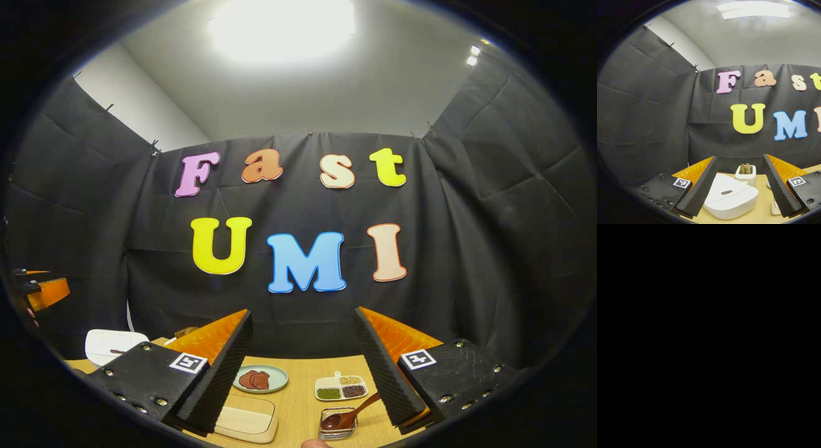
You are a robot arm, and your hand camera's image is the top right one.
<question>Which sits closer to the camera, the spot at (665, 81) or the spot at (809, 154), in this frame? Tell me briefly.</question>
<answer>The spot at (809, 154).</answer>
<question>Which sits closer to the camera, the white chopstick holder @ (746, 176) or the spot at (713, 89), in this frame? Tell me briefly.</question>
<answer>The white chopstick holder @ (746, 176).</answer>
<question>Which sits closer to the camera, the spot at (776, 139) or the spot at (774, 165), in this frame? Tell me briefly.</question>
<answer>The spot at (774, 165).</answer>
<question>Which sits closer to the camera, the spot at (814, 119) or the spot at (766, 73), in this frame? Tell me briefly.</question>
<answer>The spot at (814, 119).</answer>
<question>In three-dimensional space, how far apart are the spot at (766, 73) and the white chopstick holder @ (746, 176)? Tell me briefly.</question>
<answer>Roughly 48.3 inches.</answer>
